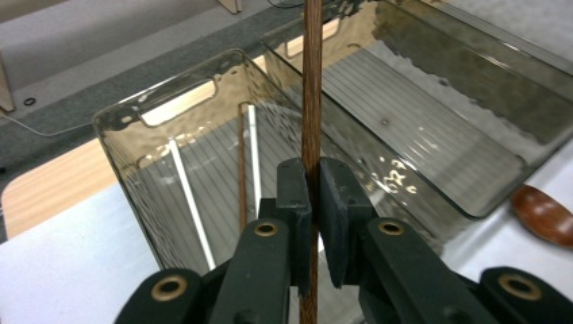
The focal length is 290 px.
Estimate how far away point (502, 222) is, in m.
0.27
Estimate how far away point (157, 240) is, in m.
0.21
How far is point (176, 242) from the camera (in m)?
0.27
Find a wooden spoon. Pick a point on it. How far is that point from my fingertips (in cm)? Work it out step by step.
Where the fingertips would meet: at (311, 181), depth ≈ 11.4 cm
Wooden spoon: at (546, 218), depth ≈ 24.9 cm
Ahead = object depth − fingertip depth = 24.9 − 11.4 = 13.5 cm
Right of the fingertips ≈ 21.3 cm
Down from the fingertips ≈ 4.0 cm
Straight-line distance = √(ahead² + right² + down²) = √(13.5² + 21.3² + 4.0²) = 25.5 cm
